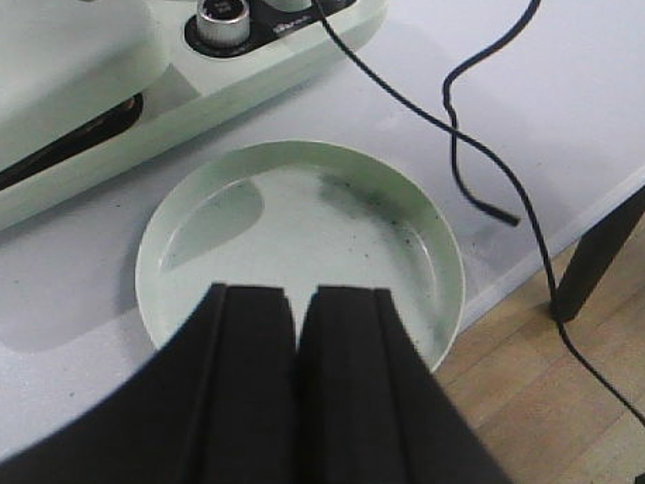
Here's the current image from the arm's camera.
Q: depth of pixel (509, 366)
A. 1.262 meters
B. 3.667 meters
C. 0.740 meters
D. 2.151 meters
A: A
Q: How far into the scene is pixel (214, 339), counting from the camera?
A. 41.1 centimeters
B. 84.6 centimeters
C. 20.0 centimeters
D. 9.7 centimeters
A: D
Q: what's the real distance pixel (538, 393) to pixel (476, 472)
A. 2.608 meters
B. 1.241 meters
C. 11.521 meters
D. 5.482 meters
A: B
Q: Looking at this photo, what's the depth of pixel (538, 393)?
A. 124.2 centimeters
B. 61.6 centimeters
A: A
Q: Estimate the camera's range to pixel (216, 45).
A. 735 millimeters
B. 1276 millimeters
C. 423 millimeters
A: C
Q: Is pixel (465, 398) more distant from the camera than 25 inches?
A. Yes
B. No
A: A
